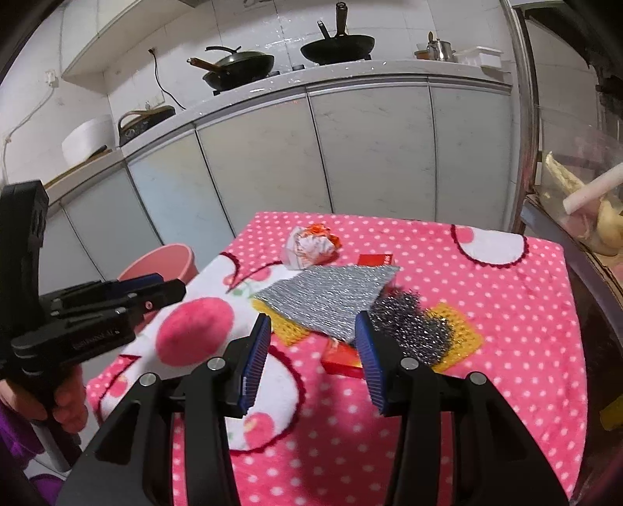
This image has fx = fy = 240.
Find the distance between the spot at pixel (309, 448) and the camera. Roughly 5.4 inches
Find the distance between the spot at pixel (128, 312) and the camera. Roughly 4.1 inches
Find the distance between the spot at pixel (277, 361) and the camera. Roughly 8.2 inches
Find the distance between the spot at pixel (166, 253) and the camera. Roughly 17.9 inches
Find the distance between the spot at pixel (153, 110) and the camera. Roughly 27.3 inches
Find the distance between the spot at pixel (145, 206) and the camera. Roughly 33.2 inches
